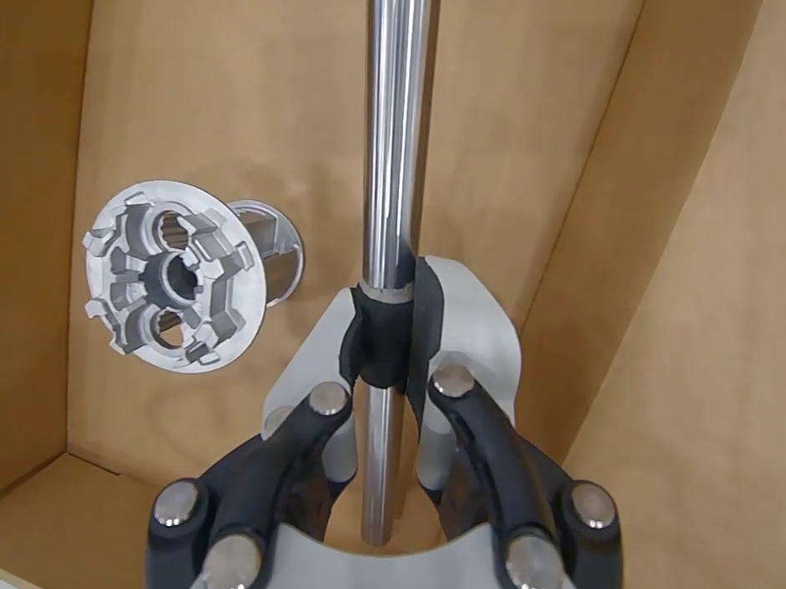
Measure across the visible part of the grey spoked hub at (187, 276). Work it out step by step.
Actual size ≈ 5.8 cm
Opposite edges: (164, 369), (208, 194)
Apparent size = √((208 − 164)² + (369 − 194)²) = 180 px
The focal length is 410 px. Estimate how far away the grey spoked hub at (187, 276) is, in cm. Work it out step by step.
Depth = focal length × actual size ÷ apparent size = 410 × 5.8 ÷ 180 = 13.2 cm
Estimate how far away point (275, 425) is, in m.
0.082
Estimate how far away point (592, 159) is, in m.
0.144
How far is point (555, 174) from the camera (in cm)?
14.8
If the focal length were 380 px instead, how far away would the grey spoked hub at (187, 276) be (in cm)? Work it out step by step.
Depth = focal length × actual size ÷ apparent size = 380 × 5.8 ÷ 180 = 12.2 cm
